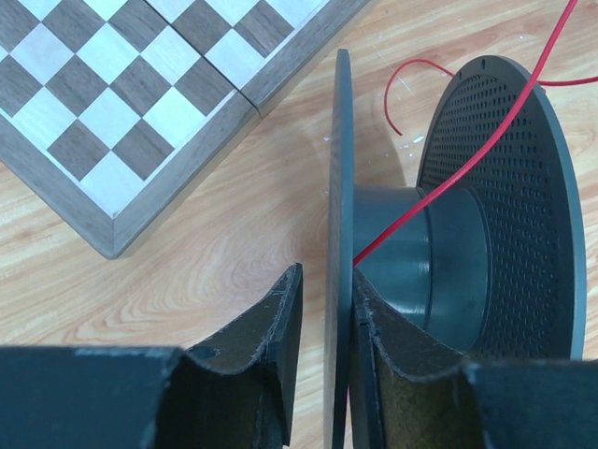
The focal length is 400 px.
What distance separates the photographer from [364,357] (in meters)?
0.07

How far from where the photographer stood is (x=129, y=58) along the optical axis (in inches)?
10.98

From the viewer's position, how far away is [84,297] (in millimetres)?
302

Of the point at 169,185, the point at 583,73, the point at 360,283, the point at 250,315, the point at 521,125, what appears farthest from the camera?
the point at 583,73

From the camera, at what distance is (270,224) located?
0.989 feet

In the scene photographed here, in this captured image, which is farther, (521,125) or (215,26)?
(215,26)

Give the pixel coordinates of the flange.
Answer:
[341, 187]

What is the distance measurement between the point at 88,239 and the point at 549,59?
36.4 centimetres

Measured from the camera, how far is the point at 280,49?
0.911 ft

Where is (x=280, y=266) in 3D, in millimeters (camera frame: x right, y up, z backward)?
(-13, -31, -301)

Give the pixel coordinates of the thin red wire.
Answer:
(489, 146)

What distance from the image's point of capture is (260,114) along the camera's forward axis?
0.29 metres

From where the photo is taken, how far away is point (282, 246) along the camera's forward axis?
0.30 metres

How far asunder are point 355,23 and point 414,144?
0.10 m

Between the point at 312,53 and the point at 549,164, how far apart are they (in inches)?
7.30

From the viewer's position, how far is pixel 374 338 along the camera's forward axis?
8.4cm

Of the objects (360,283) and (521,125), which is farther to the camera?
(521,125)

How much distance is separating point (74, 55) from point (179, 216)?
12.6 cm

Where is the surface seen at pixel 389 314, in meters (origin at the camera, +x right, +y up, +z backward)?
(0.022, -0.022, -0.098)
